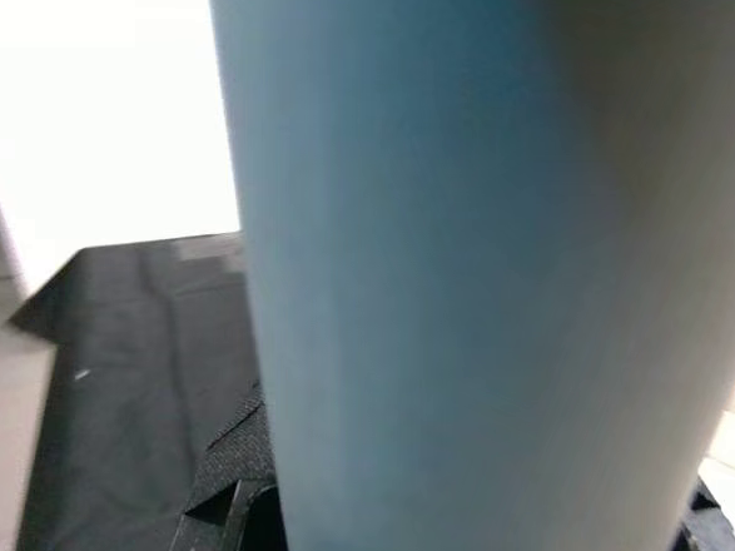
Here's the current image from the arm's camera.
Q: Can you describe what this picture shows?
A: A large, smooth blue-grey object fills most of the view up close, with dark fabric-like material and a very bright white area behind it on the left.
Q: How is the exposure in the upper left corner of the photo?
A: Overexposed, washed out to white
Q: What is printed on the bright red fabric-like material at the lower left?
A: The material at the lower left is not red; it is black or dark grey.
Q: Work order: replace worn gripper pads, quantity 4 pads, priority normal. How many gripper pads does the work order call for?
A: The work order calls for 4 pads.
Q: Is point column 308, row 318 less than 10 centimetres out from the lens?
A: yes
